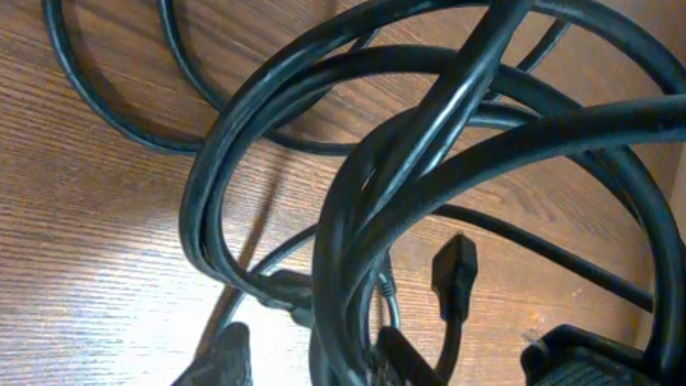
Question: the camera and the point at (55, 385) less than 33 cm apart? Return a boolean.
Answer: True

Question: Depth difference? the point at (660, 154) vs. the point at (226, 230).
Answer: 43.1 cm

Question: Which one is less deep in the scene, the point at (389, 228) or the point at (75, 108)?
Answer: The point at (389, 228)

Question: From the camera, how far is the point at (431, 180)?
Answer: 8.4 cm

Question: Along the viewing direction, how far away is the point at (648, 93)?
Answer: 56.7 cm

